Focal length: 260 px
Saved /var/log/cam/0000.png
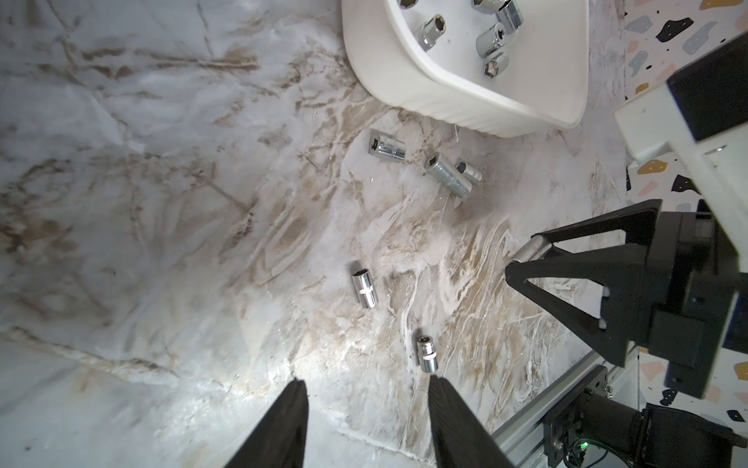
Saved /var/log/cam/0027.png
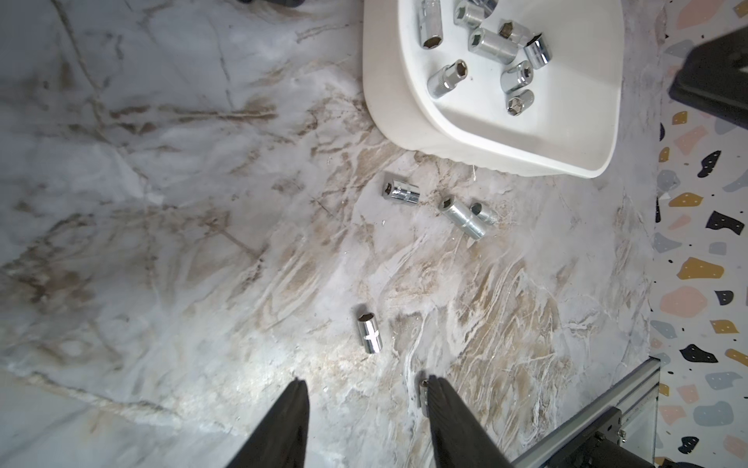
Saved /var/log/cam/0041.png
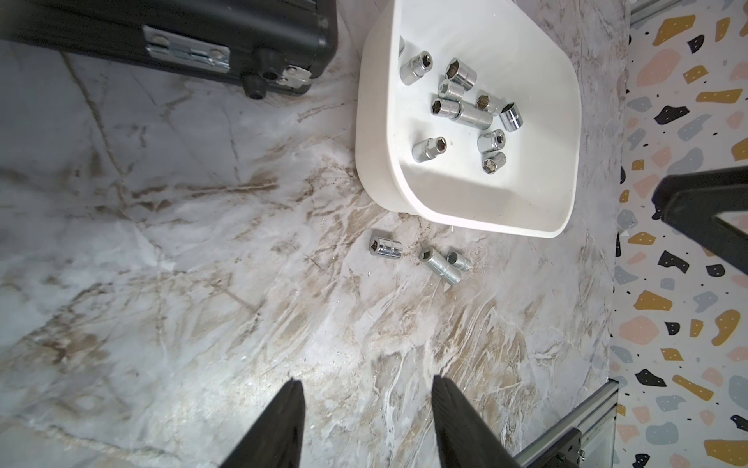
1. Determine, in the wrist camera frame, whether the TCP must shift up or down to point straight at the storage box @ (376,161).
up
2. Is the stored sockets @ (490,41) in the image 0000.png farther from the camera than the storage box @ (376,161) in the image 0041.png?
yes
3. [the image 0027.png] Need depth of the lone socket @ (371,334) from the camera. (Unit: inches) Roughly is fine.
7 inches
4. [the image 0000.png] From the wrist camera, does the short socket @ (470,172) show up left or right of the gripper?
right
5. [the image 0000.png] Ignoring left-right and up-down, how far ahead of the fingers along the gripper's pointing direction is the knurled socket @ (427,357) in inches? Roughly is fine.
4 inches
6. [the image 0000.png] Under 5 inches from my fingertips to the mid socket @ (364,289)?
yes
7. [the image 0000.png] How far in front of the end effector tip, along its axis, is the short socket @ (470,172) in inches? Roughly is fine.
7 inches
